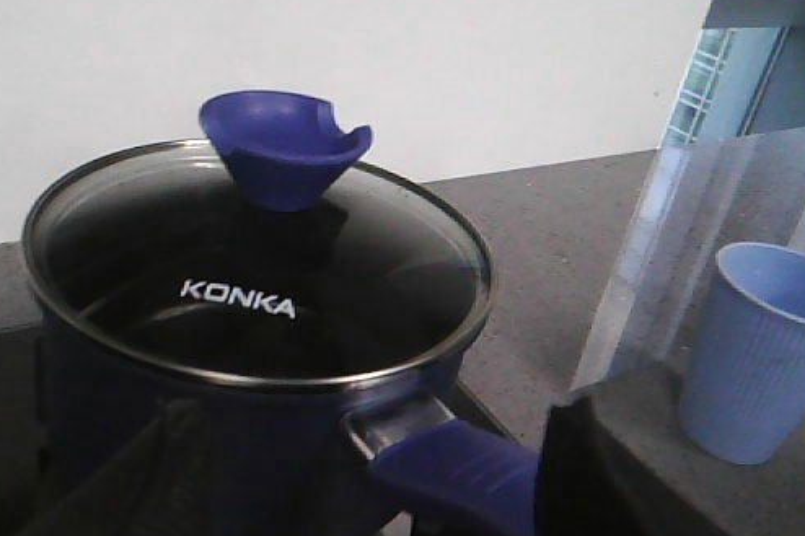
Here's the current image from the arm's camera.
Compared with the jaws, the light blue ribbed cup is off to the right.
The forward distance from the fingertips along the tool axis to the light blue ribbed cup is 26 cm.
